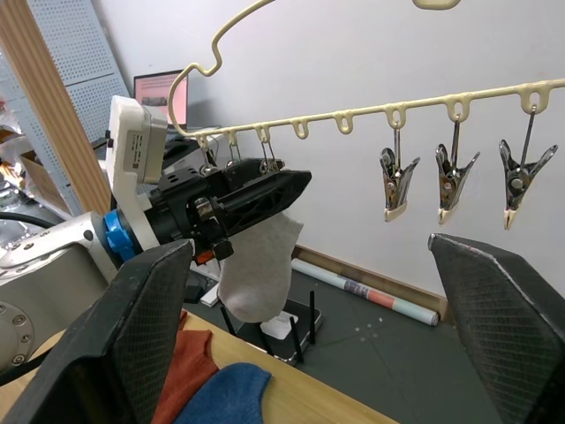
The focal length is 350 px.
Question: Ranking the spot at pixel (263,338) and the spot at pixel (98,261) by distance from the camera, which comes out farther?
Answer: spot at pixel (263,338)

Question: what depth is the spot at pixel (203,388) at
Measure in inches.
Answer: 13.7

Question: The spot at pixel (241,370) is how far from the camera? Measure in inches.
Answer: 14.1

